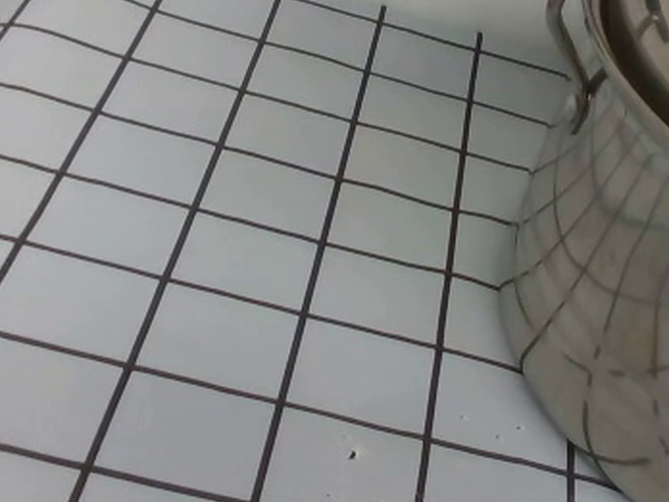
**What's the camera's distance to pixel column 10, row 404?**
Pixel column 10, row 404 has a depth from the camera of 37.3 cm.

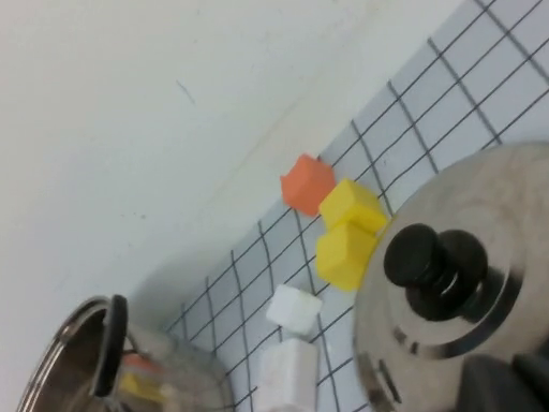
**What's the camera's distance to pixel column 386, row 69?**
Pixel column 386, row 69 has a depth from the camera of 62.4 cm.

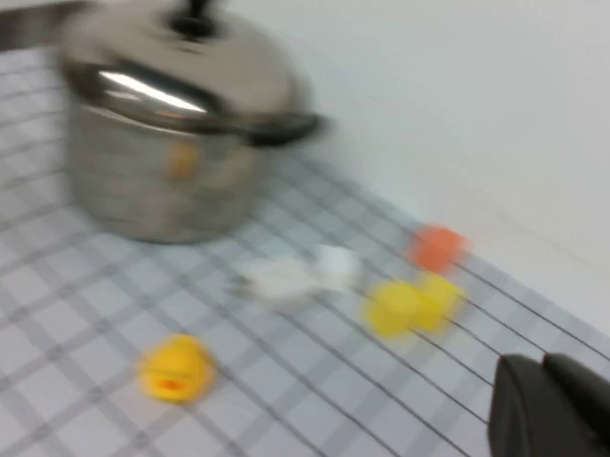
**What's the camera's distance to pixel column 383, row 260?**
Pixel column 383, row 260 has a depth from the camera of 62.7 cm.

